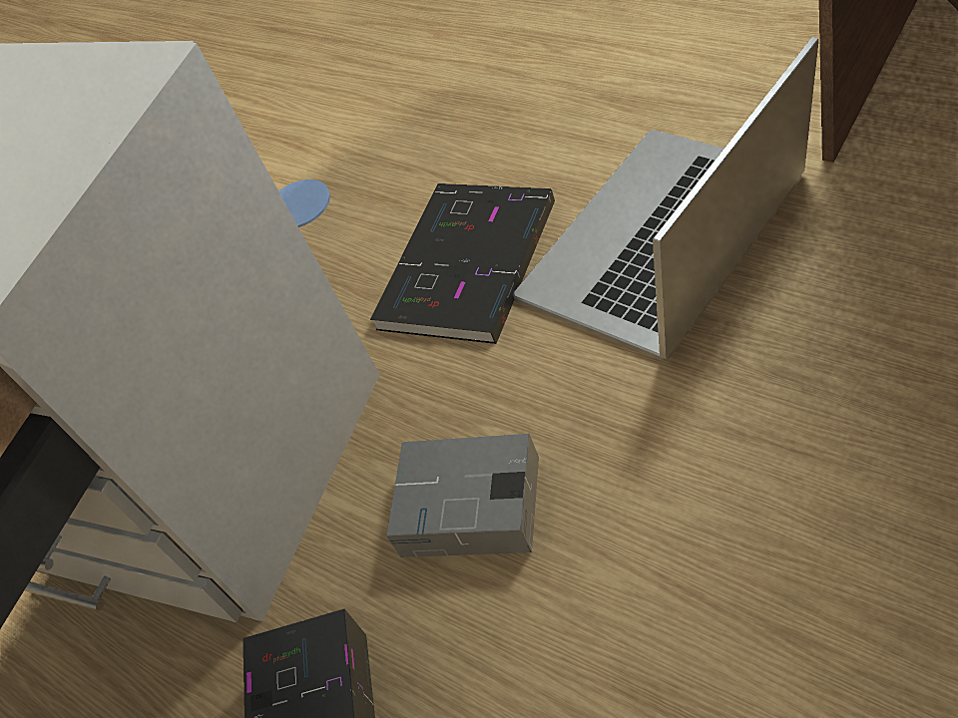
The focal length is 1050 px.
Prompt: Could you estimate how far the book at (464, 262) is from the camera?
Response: It's 50.9 inches away.

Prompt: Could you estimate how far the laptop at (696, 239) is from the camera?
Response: It's 41.5 inches away.

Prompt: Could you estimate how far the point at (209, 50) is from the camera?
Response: It's 71.2 inches away.

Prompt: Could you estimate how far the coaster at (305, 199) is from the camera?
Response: It's 58.2 inches away.

